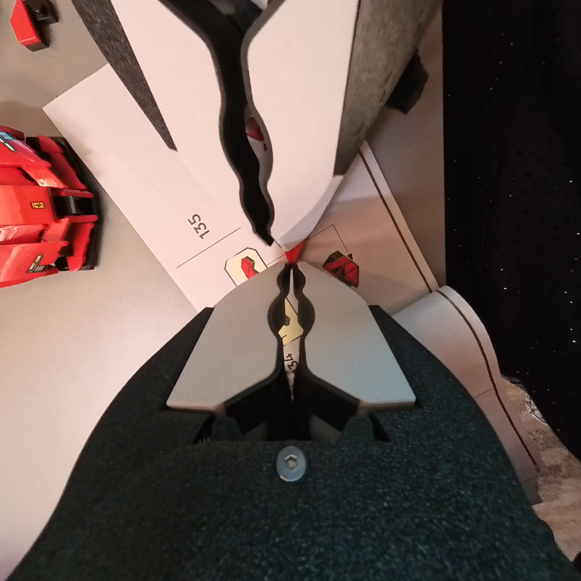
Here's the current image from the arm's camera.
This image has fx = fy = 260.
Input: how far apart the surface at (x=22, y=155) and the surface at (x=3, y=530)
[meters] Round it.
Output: Roughly 0.25 m
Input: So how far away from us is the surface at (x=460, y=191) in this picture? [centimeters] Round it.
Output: Roughly 14 cm
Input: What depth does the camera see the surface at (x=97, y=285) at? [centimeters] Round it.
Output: Roughly 15 cm
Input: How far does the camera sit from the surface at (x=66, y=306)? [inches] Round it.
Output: Roughly 6 in
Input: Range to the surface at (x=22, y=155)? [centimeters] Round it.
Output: Roughly 11 cm
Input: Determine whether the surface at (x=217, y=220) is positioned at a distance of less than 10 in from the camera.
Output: Yep
